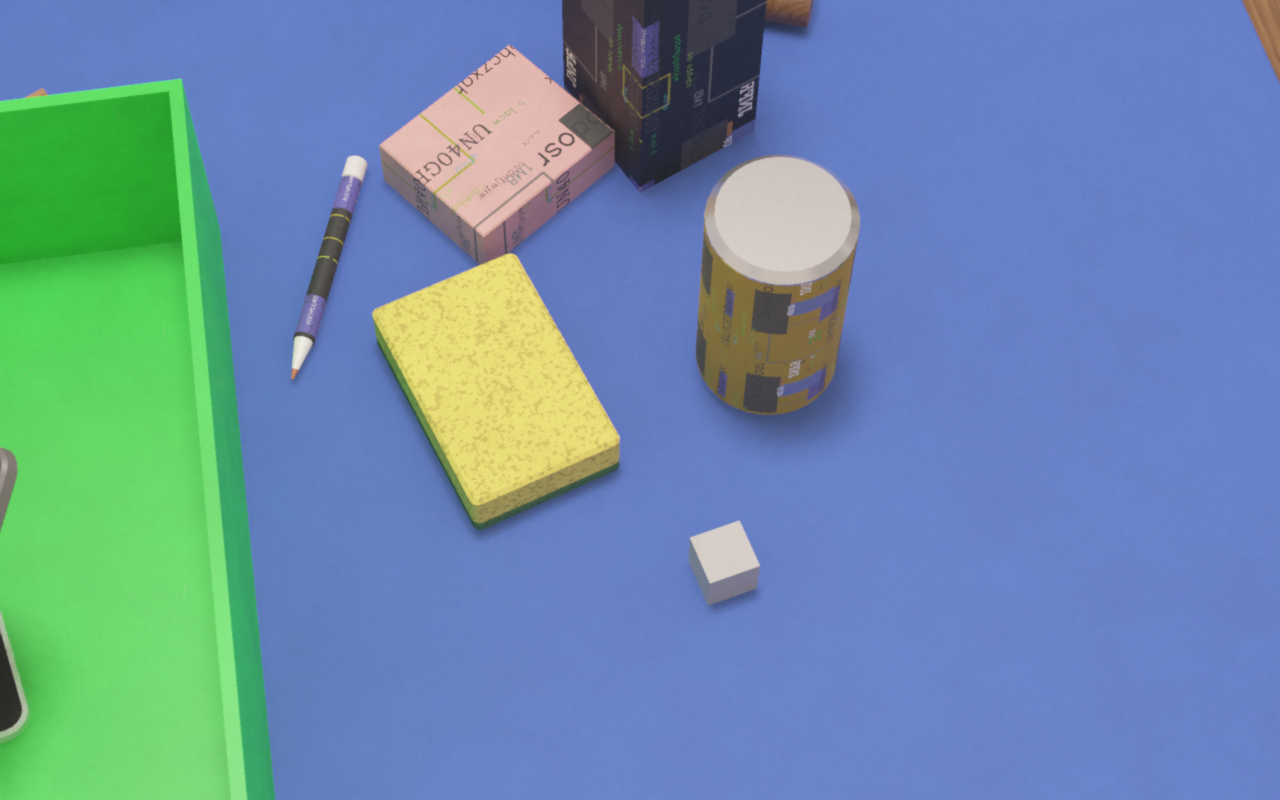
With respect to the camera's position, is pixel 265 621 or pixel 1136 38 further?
pixel 1136 38

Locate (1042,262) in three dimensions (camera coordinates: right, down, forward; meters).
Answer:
(0.193, -0.066, 1.142)

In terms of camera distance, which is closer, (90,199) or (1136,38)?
(90,199)

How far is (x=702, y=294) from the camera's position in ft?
3.445

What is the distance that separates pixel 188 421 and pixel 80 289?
0.091 m

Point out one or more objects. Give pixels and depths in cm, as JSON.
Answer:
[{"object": "cube", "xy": [723, 562], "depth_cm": 103.7}, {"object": "pen", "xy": [327, 260], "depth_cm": 112.5}]

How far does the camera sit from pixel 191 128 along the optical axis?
41.57 inches

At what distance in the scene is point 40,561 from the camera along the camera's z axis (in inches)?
41.54

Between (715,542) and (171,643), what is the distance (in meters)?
0.241

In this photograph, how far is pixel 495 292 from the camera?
3.598ft

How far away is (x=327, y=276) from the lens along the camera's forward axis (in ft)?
3.680

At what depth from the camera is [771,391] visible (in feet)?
3.526

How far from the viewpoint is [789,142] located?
1.174 metres

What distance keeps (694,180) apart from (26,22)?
34.9 centimetres

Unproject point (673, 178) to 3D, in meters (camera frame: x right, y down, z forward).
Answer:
(0.016, -0.108, 1.163)

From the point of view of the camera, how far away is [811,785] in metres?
1.013

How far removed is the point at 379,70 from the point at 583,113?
11.7cm
